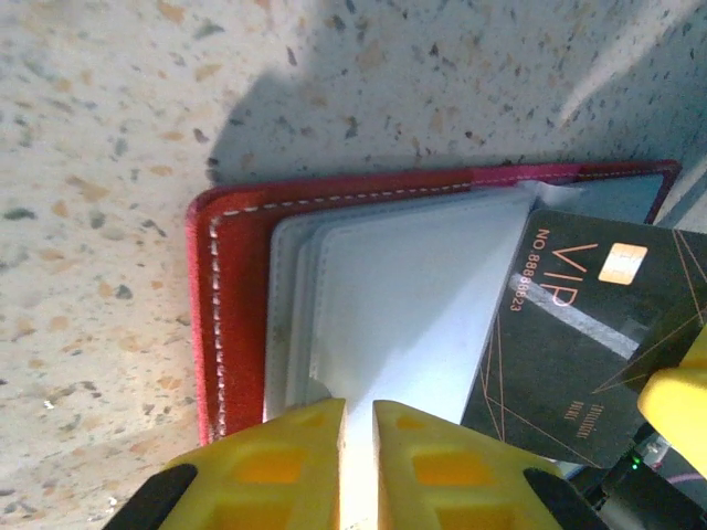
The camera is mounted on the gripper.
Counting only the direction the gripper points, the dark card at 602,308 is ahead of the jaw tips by 31 mm.
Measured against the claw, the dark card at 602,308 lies right.
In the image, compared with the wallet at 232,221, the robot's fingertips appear lower.
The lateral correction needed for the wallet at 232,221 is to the left.
